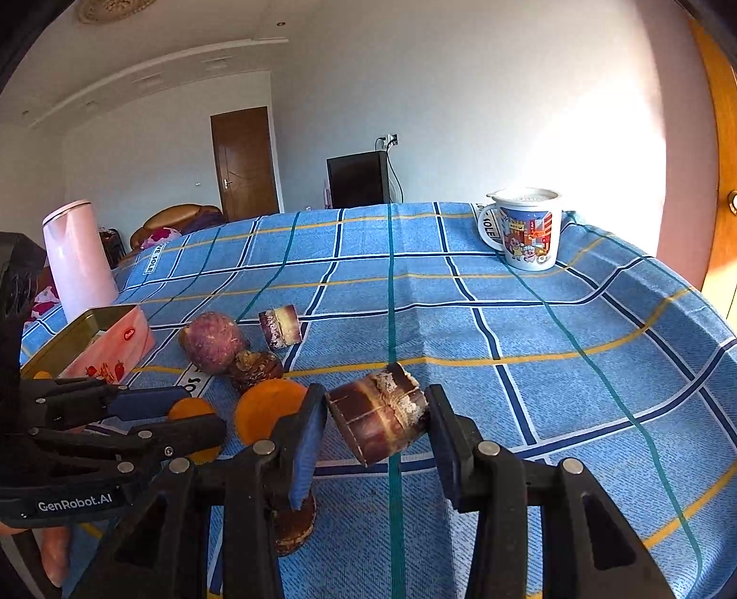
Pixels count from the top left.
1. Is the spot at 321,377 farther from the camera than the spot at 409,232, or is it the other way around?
spot at 409,232
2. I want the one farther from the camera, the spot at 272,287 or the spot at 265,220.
spot at 265,220
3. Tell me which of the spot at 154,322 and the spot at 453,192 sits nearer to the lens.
spot at 154,322
